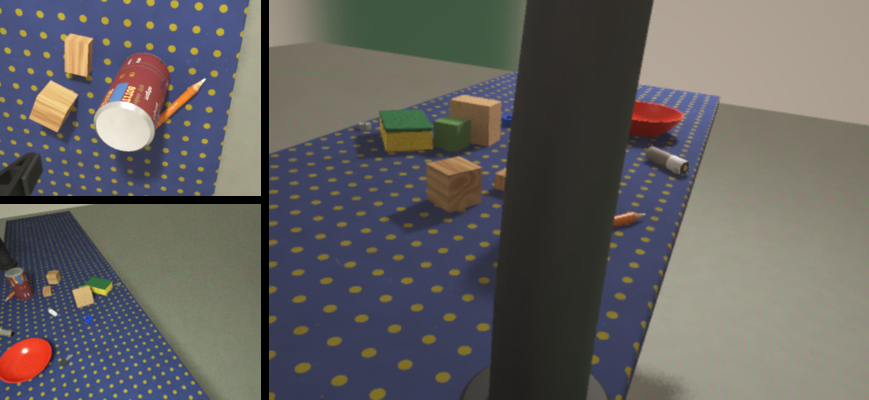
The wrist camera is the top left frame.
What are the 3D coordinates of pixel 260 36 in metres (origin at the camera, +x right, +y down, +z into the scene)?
(0.455, -0.215, 1.167)

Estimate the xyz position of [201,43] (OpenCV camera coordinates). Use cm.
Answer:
(8.7, -6.7, 41.7)

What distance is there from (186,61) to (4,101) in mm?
292

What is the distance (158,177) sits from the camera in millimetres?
561

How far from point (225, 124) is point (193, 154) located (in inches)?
2.91

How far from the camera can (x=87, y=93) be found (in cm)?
50.0

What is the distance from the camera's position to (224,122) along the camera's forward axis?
47.1cm

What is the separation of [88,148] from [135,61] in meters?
0.203

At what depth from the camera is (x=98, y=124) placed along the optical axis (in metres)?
0.365

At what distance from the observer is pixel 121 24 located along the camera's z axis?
0.430 meters

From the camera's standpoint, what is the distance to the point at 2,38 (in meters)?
0.484

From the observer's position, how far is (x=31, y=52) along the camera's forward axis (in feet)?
1.593

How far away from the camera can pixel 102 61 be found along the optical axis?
465 mm

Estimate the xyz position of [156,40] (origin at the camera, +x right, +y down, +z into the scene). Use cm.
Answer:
(3.3, -7.2, 43.0)

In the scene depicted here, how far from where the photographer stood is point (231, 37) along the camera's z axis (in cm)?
40.4
